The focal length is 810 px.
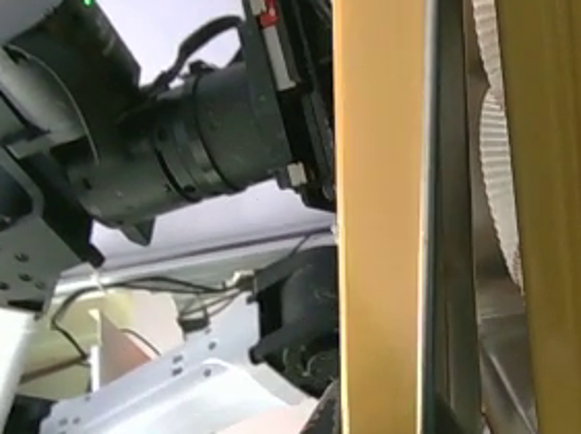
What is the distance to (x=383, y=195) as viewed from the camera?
0.09 m

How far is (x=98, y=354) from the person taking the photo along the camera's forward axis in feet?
2.81

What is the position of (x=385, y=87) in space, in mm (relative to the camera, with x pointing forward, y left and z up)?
(92, -11, 14)

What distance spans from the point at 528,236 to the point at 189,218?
74.4 cm

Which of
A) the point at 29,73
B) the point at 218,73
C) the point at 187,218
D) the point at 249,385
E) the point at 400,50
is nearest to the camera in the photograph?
the point at 400,50

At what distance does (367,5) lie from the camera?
0.298ft

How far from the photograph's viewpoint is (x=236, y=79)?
0.38 m

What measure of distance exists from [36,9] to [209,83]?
0.08 m

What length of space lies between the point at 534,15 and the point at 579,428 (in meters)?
0.09

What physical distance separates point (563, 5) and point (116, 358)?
799 mm

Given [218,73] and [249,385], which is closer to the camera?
[218,73]

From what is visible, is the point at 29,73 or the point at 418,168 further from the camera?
the point at 29,73

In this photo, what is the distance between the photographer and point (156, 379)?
1.757 feet

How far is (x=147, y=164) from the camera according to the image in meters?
0.39

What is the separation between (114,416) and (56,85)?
0.25 metres

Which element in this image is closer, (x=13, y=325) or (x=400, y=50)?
(x=400, y=50)

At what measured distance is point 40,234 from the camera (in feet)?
1.32

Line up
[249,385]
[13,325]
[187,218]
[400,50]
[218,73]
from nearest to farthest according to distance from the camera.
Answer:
[400,50], [218,73], [13,325], [249,385], [187,218]

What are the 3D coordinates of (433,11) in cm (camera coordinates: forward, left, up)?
(9.0, -1.6, 2.3)

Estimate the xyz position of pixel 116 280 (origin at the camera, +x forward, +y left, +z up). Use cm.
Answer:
(91.4, 18.7, -7.0)

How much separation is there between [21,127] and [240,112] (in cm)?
9.7

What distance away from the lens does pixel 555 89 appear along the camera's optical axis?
0.494 feet

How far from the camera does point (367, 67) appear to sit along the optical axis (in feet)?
0.30
